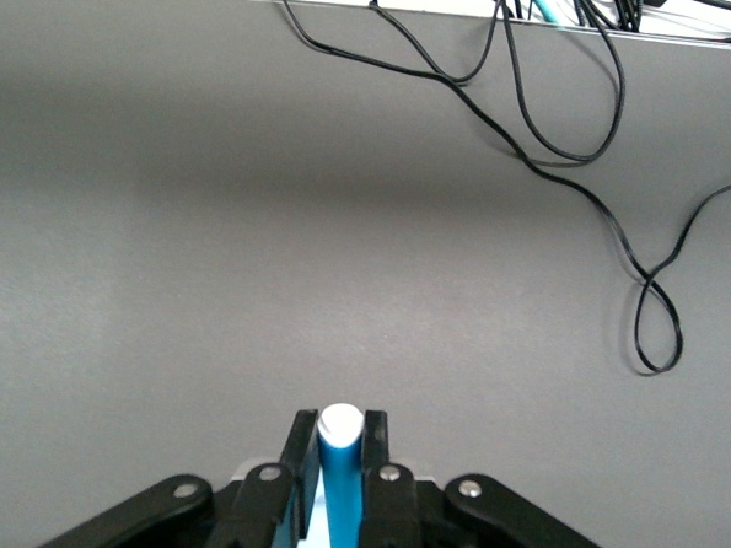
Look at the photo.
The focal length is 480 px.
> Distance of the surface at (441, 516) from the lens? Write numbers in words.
four inches
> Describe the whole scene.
A black robotic gripper holds a blue cylindrical object with a white end in front of a plain grey surface. Black cables loop across the surface at the upper right. A bright strip with more cables is visible along the top edge.
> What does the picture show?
A black gripper holds a blue, white-ended cylinder near a grey surface with loose black cables on it.
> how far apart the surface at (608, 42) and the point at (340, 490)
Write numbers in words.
nineteen inches
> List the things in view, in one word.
Gripper, cylinder, cables, surface
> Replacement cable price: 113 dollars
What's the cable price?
113 dollars
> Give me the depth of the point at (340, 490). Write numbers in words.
six inches
